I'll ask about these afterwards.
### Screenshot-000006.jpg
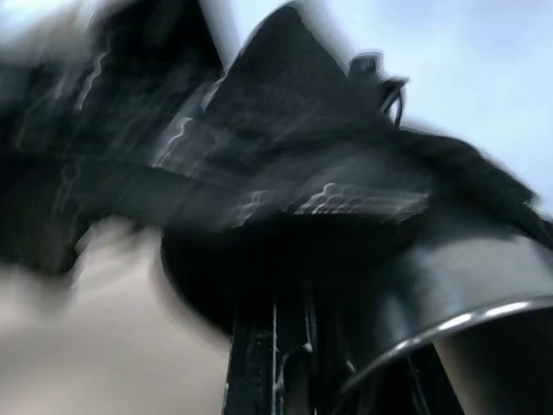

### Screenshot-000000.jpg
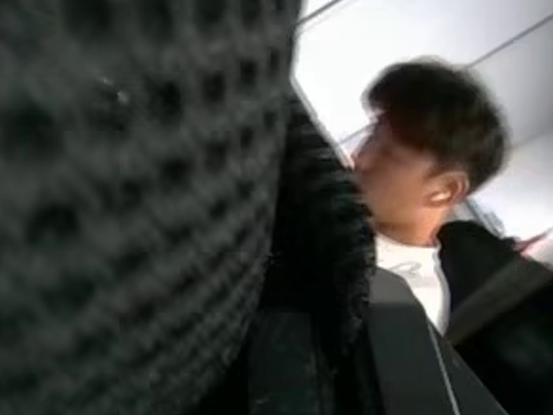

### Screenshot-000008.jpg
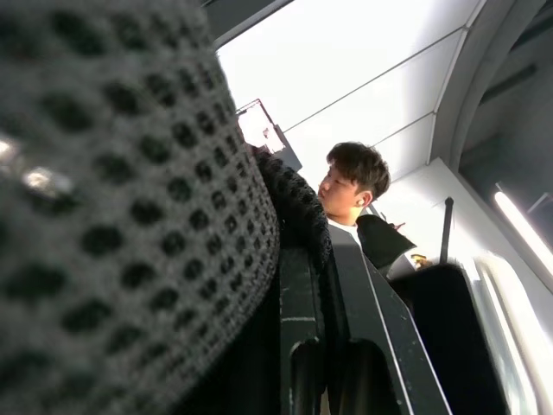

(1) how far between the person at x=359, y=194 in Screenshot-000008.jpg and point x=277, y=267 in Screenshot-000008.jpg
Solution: 91.5 cm
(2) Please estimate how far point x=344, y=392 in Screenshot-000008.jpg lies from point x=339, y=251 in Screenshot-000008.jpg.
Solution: 2.7 cm
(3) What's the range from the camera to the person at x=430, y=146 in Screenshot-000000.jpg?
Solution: 93.2 cm
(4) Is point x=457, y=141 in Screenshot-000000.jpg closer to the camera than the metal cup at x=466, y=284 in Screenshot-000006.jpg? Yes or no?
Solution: No
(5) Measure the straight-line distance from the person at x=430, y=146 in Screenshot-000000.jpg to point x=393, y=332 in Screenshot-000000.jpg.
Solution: 88.3 cm
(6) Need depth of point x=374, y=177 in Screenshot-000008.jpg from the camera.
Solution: 94.8 cm
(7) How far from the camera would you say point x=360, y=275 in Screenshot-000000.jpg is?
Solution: 7.4 cm
